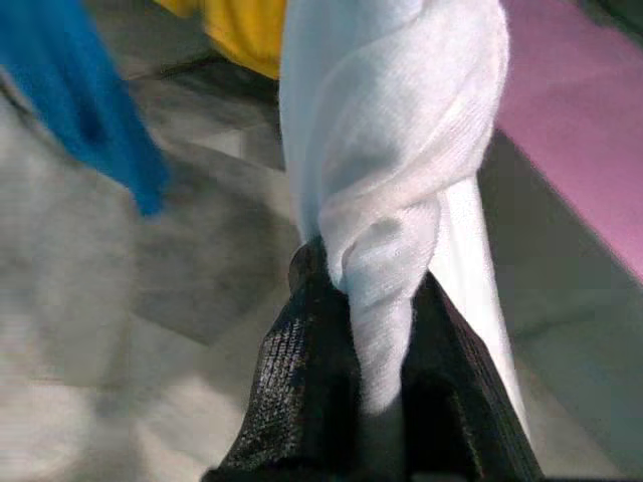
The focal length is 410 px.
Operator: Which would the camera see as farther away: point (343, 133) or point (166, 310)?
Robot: Point (166, 310).
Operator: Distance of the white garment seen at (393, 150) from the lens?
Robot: ~5.9 cm.
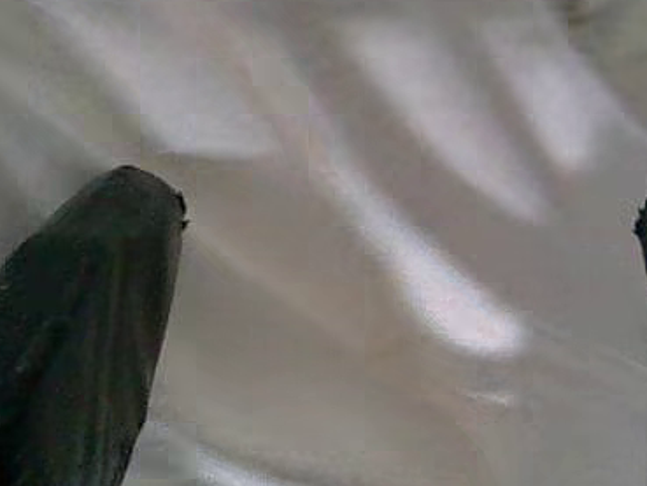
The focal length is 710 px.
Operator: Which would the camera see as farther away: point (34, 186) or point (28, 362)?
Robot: Point (34, 186).
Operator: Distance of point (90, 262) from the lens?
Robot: ~7.4 cm.
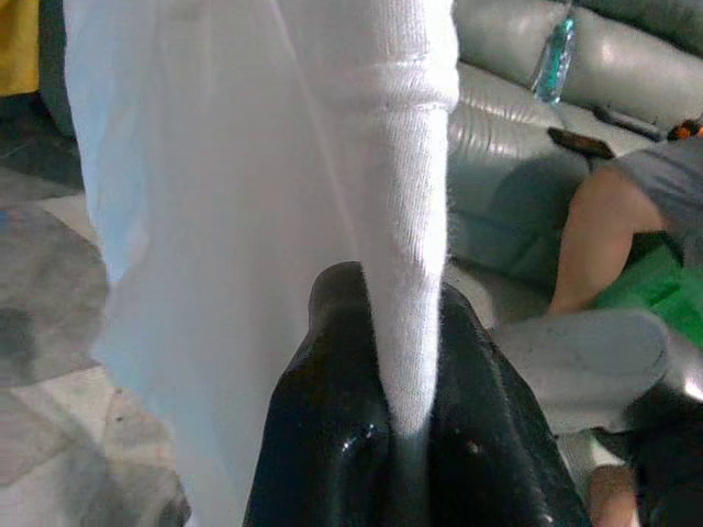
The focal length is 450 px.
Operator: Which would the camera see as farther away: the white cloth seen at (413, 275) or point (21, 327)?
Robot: Point (21, 327).
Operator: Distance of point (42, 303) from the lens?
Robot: ~88.7 cm.
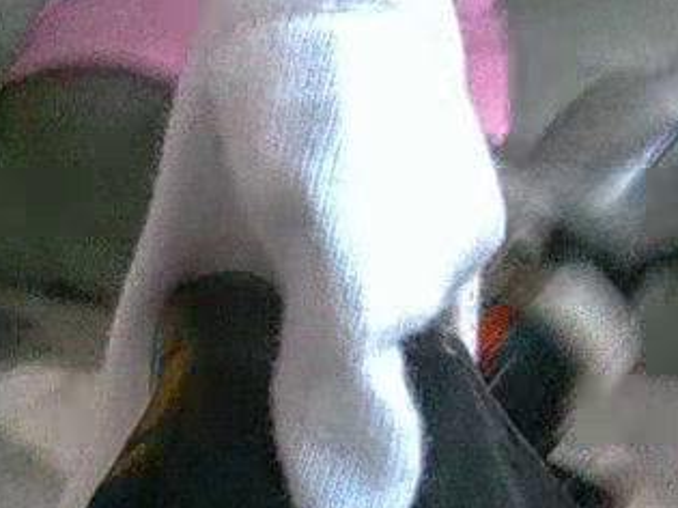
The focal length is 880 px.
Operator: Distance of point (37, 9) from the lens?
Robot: ~99.3 cm.
